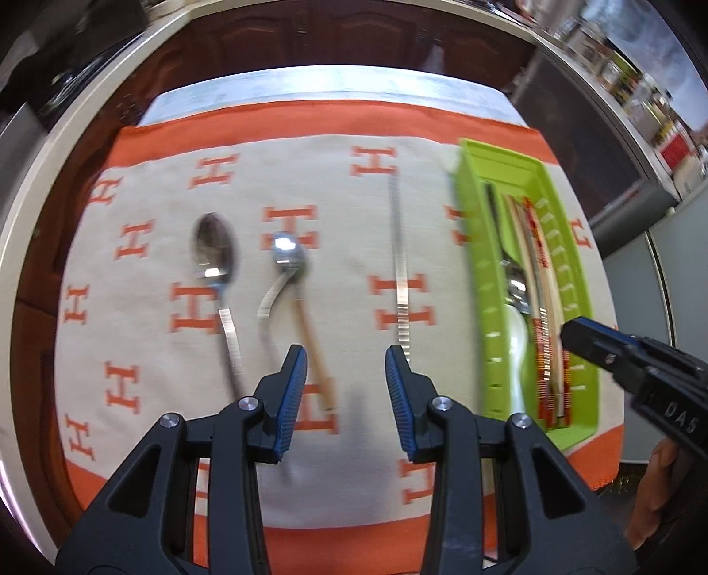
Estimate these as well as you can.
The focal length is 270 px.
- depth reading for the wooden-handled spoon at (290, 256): 0.21 metres
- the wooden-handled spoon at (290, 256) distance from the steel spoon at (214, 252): 0.06 metres
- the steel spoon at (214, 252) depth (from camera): 0.20 metres
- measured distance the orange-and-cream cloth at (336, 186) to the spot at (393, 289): 0.11 metres
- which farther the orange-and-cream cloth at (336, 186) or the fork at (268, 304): The orange-and-cream cloth
